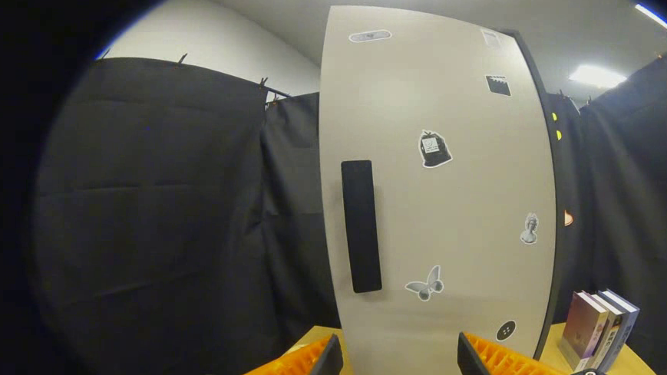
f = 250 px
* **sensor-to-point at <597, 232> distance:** 25.1 in
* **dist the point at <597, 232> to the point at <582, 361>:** 31.3 in
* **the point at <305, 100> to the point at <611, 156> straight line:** 58.8 in
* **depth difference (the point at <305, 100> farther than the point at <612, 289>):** 28.3 in
